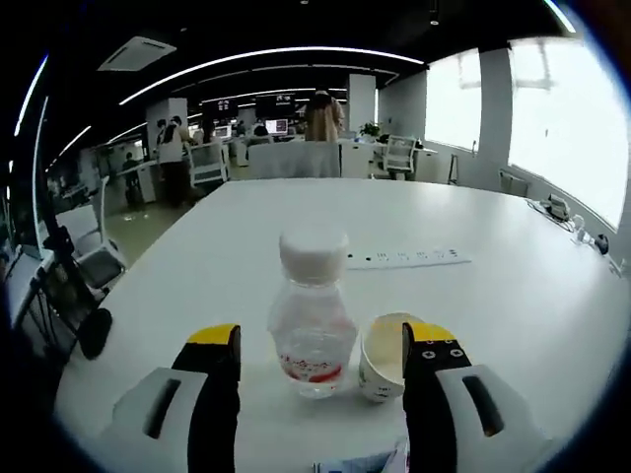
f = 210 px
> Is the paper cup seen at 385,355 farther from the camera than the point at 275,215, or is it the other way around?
point at 275,215
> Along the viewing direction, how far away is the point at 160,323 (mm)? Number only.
216
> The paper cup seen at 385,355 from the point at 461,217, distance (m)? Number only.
0.558
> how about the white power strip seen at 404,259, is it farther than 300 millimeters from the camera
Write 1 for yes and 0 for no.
1
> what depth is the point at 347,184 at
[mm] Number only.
789
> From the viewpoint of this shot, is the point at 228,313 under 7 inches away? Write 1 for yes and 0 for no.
0
